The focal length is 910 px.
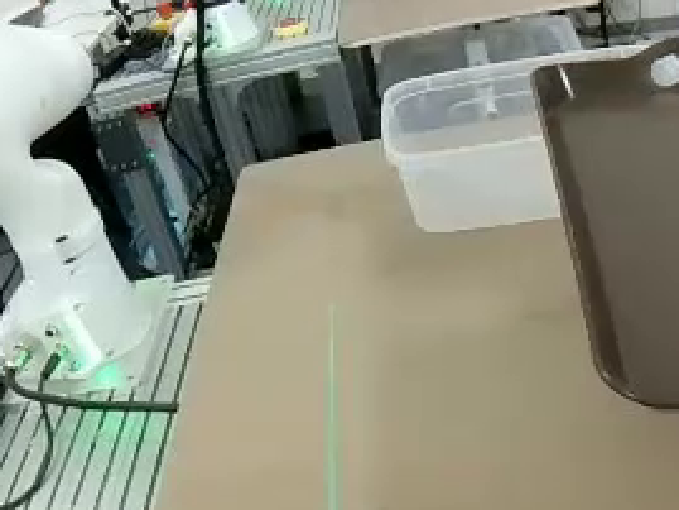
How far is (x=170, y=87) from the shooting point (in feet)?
6.691

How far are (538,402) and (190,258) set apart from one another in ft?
6.127

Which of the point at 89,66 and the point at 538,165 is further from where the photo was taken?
the point at 89,66

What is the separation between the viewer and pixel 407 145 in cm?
99.1

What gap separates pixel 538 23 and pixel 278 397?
1716 millimetres

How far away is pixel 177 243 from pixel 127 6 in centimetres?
73.2

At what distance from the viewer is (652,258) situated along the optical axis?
52.1cm

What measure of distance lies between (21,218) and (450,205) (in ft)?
1.579

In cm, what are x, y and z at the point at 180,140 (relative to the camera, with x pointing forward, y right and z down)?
(241.6, -42.8, -31.6)

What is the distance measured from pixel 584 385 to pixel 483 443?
9.9 centimetres

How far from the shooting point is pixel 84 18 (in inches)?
98.51

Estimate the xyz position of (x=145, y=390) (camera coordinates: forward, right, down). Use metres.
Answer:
(1.031, -0.228, 0.156)

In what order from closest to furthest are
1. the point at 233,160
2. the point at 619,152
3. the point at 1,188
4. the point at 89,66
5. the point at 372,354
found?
1. the point at 619,152
2. the point at 372,354
3. the point at 1,188
4. the point at 89,66
5. the point at 233,160

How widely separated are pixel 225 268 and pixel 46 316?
25.9 cm

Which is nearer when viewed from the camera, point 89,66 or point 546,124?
point 546,124

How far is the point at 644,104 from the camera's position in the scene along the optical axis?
68.2cm

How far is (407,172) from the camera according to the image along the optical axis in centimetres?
86.4

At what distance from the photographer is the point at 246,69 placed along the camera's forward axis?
2021mm

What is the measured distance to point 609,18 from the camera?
3.465 metres

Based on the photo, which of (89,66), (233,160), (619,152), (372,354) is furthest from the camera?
(233,160)

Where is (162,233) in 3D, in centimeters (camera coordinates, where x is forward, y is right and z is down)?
(232.0, -45.8, -6.0)

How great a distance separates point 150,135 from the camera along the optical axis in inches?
87.34
